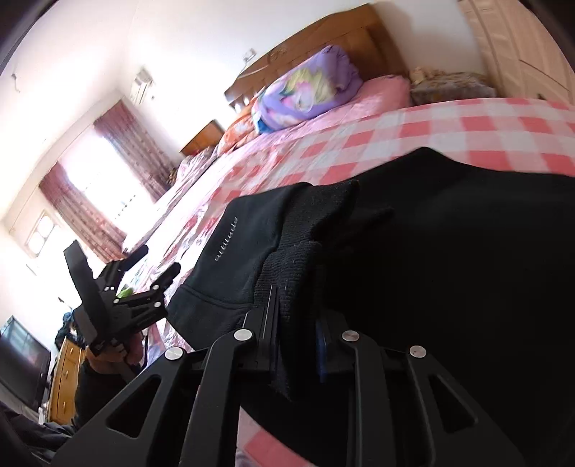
I'd like the distance from the camera to the nightstand at (203, 138).
Roughly 10.0 feet from the viewpoint.

Which of the point at (164, 327) and the point at (221, 100) is at the front, depth-wise?
I'd say the point at (164, 327).

Could you estimate how far the pants at (449, 269) is from the camera?
Somewhere near 0.4 feet.

